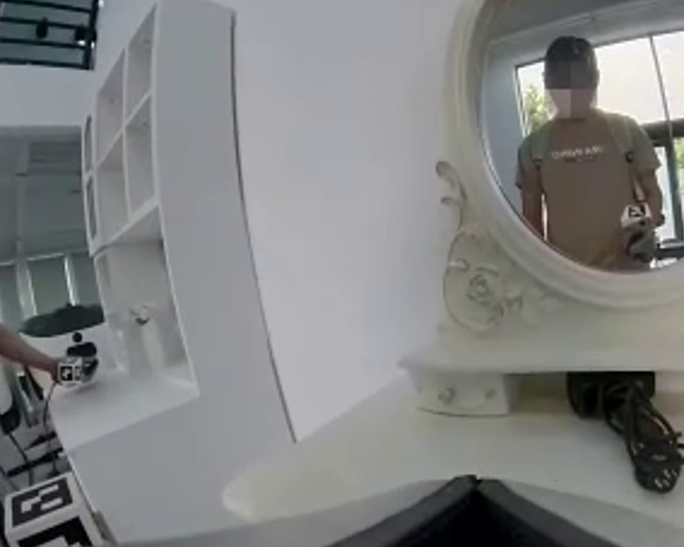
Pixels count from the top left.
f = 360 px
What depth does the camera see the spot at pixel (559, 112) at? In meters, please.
approx. 0.487 meters

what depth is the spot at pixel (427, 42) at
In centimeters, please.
approx. 62.9 centimeters

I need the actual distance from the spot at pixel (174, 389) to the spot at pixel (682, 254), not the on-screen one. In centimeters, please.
approx. 125.9 centimeters

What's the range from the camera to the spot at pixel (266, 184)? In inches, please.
approx. 40.4 inches

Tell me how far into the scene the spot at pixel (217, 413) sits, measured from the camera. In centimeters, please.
approx. 98.8 centimeters

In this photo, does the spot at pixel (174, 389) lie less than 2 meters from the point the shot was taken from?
yes

